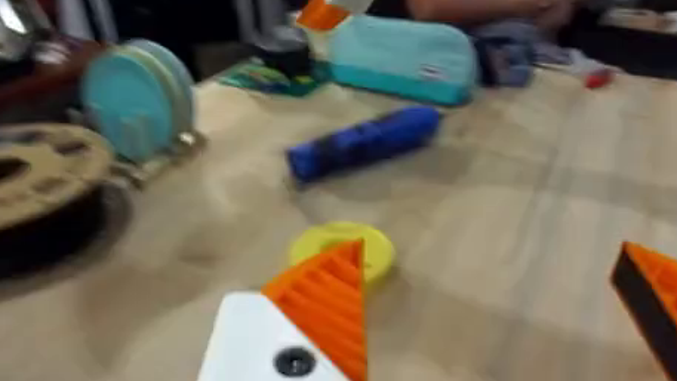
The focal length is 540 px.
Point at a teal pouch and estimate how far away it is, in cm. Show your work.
Location: (402, 58)
Opposite edges: (396, 93), (410, 20)
Size in pixels = sqrt((410 - 396)^2 + (93 - 20)^2) = 74 px
Physical size: about 10.3 cm
Depth = focal length * physical size / size in pixels = 540 * 10.3 / 74 = 75.2 cm
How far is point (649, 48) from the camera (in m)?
0.971
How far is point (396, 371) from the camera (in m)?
0.376
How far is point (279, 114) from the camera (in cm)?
75.9
